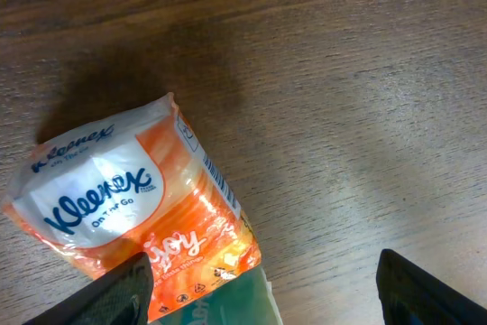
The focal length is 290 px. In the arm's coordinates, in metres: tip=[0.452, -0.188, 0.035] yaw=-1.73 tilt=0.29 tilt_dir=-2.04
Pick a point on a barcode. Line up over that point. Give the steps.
Barcode: at (213, 170)
Going straight down, the gripper lands at: (249, 224)
Error right in the picture ≈ -0.011 m
Error up in the picture ≈ 0.027 m
Picture right, in the arm's axes = (cos(yaw), sin(yaw)) = (cos(-1.73), sin(-1.73)) = (-0.159, -0.987)
Picture up, in the arm's axes = (-sin(yaw), cos(yaw)) = (0.987, -0.159)
Move = error right · picture right + error up · picture up = -0.011 · (-0.159, -0.987) + 0.027 · (0.987, -0.159) = (0.028, 0.007) m
Target = tip + move = (0.452, -0.188) + (0.028, 0.007) = (0.480, -0.181) m
Length of the move = √(0.028² + 0.007²) = 0.029 m
Lined up to begin with (within 0.02 m)? 0.029 ≥ 0.02, so no
